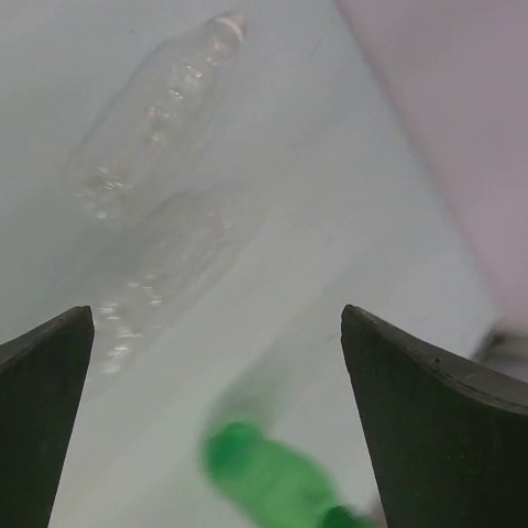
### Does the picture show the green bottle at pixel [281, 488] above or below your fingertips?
Below.

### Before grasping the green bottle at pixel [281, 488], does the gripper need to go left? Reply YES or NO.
NO.

